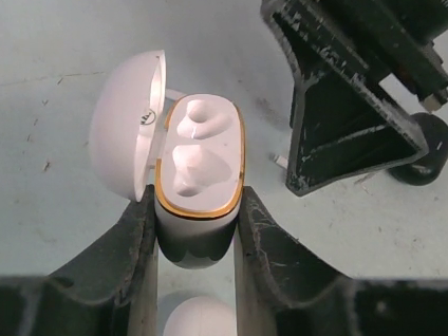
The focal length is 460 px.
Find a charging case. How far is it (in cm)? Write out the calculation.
Position in the image: (186, 145)
Endpoints: (110, 75), (233, 218)
Size in pixels = sqrt((233 - 110)^2 + (218 - 75)^2) = 189 px
True size ≈ 4.8 cm
Depth = focal length * true size / size in pixels = 460 * 4.8 / 189 = 11.7 cm
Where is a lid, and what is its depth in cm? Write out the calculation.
Position in the image: (130, 100)
Endpoints: (110, 189), (140, 54)
Size in pixels = sqrt((140 - 110)^2 + (189 - 54)^2) = 138 px
True size ≈ 3.6 cm
Depth = focal length * true size / size in pixels = 460 * 3.6 / 138 = 12.0 cm
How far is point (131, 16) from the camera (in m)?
0.34
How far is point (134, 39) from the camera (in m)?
0.32
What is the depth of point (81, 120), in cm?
27.5
